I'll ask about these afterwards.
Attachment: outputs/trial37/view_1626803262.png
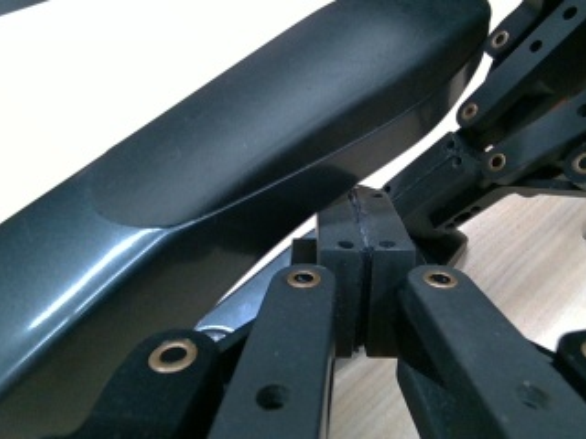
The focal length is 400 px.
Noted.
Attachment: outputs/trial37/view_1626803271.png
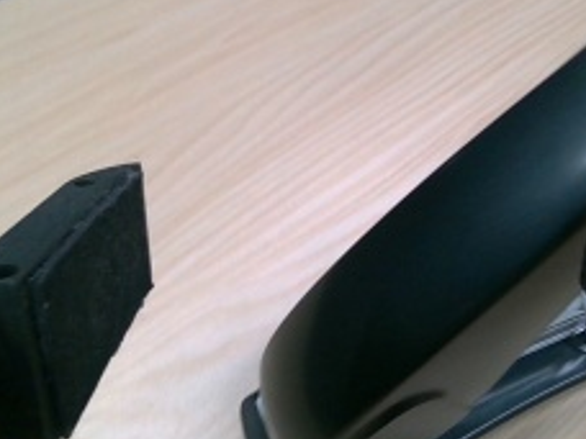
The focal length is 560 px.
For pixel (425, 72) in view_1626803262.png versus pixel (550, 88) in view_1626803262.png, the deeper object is pixel (550, 88) in view_1626803262.png.
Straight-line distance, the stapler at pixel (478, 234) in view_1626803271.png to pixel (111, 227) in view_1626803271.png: 7.5 centimeters.
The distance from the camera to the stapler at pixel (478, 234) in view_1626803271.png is 11.9 centimeters.
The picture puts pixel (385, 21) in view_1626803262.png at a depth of 7.9 centimeters.
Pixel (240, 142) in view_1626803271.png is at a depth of 30.7 centimeters.
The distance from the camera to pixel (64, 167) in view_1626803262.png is 22.4 centimeters.
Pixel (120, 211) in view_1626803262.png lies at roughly 6.9 centimeters from the camera.
